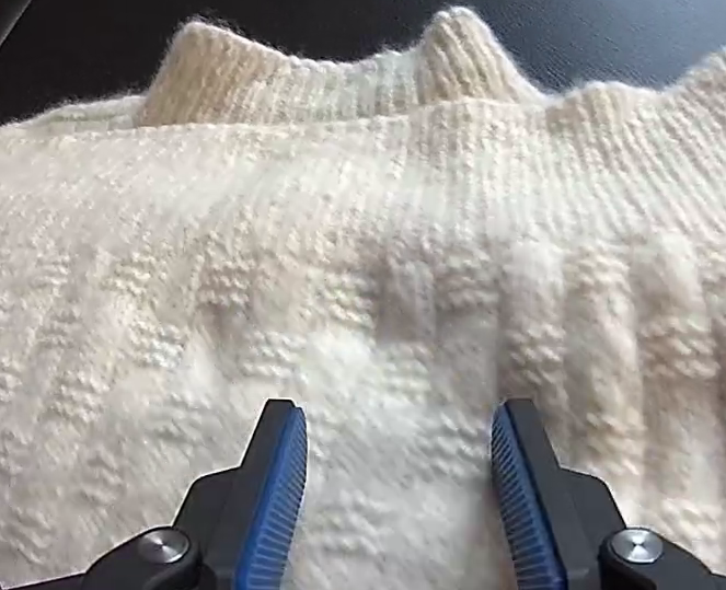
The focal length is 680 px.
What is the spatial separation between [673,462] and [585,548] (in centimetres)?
3.8

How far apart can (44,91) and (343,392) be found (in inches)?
12.33

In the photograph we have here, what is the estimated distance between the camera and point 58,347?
160 mm

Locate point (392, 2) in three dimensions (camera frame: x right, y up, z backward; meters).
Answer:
(0.012, 0.129, -0.279)

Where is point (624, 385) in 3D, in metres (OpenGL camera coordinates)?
(0.046, -0.017, -0.112)

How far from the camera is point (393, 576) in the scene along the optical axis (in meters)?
0.107

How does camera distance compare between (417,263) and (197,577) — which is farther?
(417,263)

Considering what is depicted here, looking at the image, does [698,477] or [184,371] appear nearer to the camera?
[698,477]

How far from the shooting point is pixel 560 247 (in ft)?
0.434

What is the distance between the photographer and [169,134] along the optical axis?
21.9 centimetres

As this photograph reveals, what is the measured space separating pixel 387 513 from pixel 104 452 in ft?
0.210

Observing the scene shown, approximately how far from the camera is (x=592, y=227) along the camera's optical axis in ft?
0.439

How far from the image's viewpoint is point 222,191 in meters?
0.182

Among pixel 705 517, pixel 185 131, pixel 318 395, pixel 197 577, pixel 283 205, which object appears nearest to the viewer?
pixel 197 577

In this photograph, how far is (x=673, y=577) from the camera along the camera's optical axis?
0.225 ft

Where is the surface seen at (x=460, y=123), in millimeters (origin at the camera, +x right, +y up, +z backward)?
(26, 46, -177)

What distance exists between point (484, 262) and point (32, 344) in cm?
11.8

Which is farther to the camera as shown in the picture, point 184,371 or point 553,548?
point 184,371

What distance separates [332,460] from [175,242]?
0.256 ft

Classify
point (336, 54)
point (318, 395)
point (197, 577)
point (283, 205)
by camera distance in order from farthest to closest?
1. point (336, 54)
2. point (283, 205)
3. point (318, 395)
4. point (197, 577)

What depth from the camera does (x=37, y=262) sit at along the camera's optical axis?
0.606 ft

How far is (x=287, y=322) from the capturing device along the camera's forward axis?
14.6 centimetres
